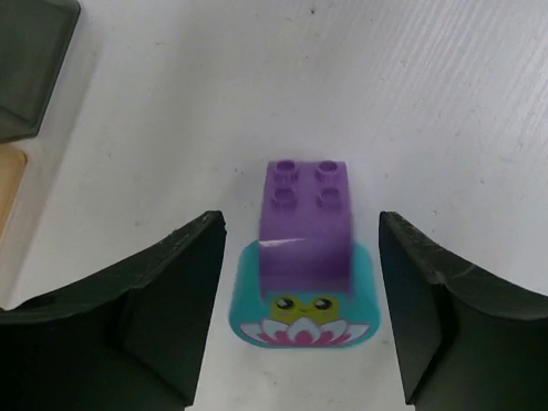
To bring the grey container at (16, 23) to the horizontal middle of the image, push it to the right.
Left/right direction to push the small purple lego at (306, 242) to the grey container at (16, 23): left.
Vertical direction in the photo, the small purple lego at (306, 242) to the grey container at (16, 23): up.
